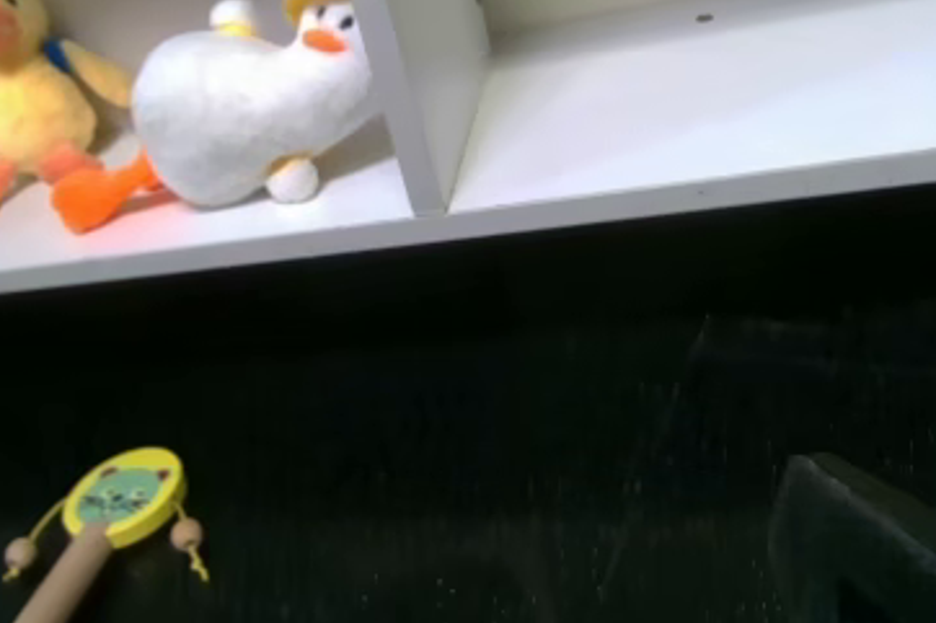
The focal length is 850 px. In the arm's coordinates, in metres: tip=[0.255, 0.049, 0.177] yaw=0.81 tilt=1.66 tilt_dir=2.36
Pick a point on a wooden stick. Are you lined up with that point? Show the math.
Wooden stick: at (102, 523)
Spot straight below the gripper: below the picture
Error right in the picture ≈ -0.172 m
Error up in the picture ≈ 0.140 m
Picture right, in the arm's axes = (cos(yaw), sin(yaw)) = (cos(0.81), sin(0.81)) = (0.689, 0.724)
Picture up, in the arm's axes = (-sin(yaw), cos(yaw)) = (-0.724, 0.689)
Move = error right · picture right + error up · picture up = -0.172 · (0.689, 0.724) + 0.140 · (-0.724, 0.689) = (-0.220, -0.028) m
New position = tip + move = (0.255, 0.049) + (-0.220, -0.028) = (0.035, 0.021) m
Length of the move = √((-0.220)² + (-0.028)²) = 0.222 m
Lined up (within 0.02 m)? 0.222 ≥ 0.02, so no
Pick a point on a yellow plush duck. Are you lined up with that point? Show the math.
Yellow plush duck: at (14, 91)
Spot straight below the gripper: below the picture
Error right in the picture ≈ -0.213 m
Error up in the picture ≈ 0.283 m
Picture right, in the arm's axes = (cos(yaw), sin(yaw)) = (cos(0.81), sin(0.81)) = (0.689, 0.724)
Picture up, in the arm's axes = (-sin(yaw), cos(yaw)) = (-0.724, 0.689)
Move = error right · picture right + error up · picture up = -0.213 · (0.689, 0.724) + 0.283 · (-0.724, 0.689) = (-0.352, 0.041) m
New position = tip + move = (0.255, 0.049) + (-0.352, 0.041) = (-0.097, 0.090) m
Length of the move = √((-0.352)² + 0.041²) = 0.354 m
Lined up (within 0.02 m)? 0.354 ≥ 0.02, so no
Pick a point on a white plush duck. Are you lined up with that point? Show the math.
White plush duck: at (236, 109)
Spot straight below the gripper: below the picture
Error right in the picture ≈ -0.085 m
Error up in the picture ≈ 0.209 m
Picture right, in the arm's axes = (cos(yaw), sin(yaw)) = (cos(0.81), sin(0.81)) = (0.689, 0.724)
Picture up, in the arm's axes = (-sin(yaw), cos(yaw)) = (-0.724, 0.689)
Move = error right · picture right + error up · picture up = -0.085 · (0.689, 0.724) + 0.209 · (-0.724, 0.689) = (-0.210, 0.082) m
New position = tip + move = (0.255, 0.049) + (-0.210, 0.082) = (0.045, 0.131) m
Length of the move = √((-0.210)² + 0.082²) = 0.225 m
Lined up (within 0.02 m)? 0.225 ≥ 0.02, so no
